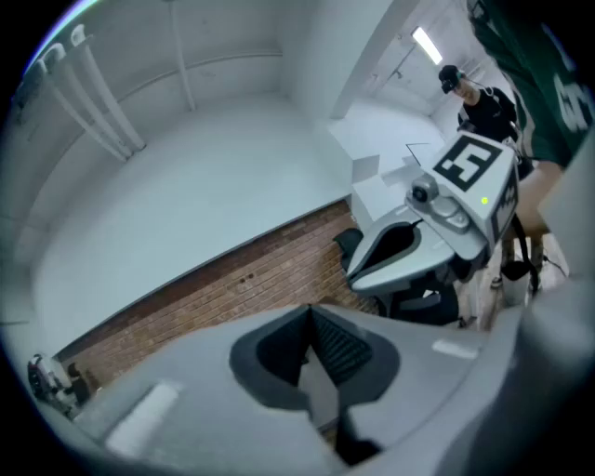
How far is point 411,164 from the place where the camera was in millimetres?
1616

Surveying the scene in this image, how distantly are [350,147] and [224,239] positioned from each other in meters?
1.242

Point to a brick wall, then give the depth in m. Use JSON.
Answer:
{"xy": [233, 289], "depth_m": 0.958}

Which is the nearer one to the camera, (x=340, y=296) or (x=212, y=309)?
(x=212, y=309)

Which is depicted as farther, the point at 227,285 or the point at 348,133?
the point at 348,133

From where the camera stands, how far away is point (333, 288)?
1139 millimetres

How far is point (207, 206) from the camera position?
0.900 metres

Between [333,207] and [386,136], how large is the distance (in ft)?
4.962

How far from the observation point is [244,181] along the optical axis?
1.000 metres

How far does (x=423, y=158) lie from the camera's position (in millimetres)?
1503

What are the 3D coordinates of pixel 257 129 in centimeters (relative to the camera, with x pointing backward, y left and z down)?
(-112.5, 40.9, -101.8)

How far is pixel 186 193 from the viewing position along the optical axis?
873mm

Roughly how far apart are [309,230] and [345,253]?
38.6 cm

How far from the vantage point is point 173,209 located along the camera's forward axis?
32.62 inches

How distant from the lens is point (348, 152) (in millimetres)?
1027

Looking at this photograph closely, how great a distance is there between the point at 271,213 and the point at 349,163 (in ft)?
2.514

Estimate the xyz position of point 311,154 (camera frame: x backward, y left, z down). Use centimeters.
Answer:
(-120.7, -10.4, -76.2)

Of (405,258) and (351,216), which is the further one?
(351,216)
